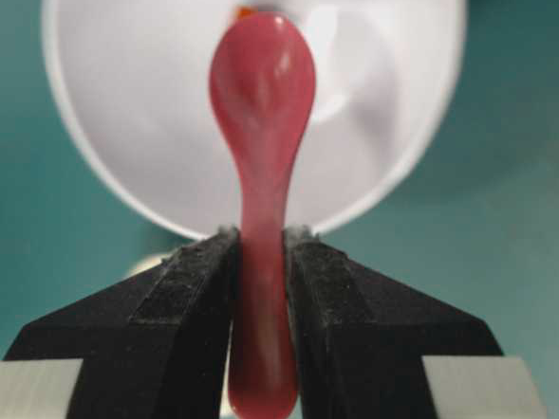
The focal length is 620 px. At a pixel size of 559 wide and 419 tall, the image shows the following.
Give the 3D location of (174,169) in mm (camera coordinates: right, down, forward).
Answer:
(-44, -17, 256)

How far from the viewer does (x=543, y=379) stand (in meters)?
0.277

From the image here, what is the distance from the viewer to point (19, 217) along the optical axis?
1.195ft

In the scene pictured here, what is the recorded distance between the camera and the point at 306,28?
10.47 inches

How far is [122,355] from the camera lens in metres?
0.077

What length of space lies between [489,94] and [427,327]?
19.4cm

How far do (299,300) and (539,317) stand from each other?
190 mm

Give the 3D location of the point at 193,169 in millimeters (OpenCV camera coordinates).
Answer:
(-36, -17, 259)

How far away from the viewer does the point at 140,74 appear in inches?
10.24

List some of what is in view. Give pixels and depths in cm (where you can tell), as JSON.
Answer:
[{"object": "block", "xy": [246, 10]}, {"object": "bowl", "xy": [121, 123], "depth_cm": 25.2}, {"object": "spoon", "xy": [261, 94]}]

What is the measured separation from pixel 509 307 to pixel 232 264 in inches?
7.18

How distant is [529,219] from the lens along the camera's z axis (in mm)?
261

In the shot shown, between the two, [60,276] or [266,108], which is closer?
[266,108]

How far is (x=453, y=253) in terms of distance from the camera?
0.276 metres

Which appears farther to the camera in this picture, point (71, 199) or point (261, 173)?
point (71, 199)

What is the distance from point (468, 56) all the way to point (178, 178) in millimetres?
128

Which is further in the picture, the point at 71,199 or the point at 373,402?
the point at 71,199

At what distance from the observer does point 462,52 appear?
0.253 meters
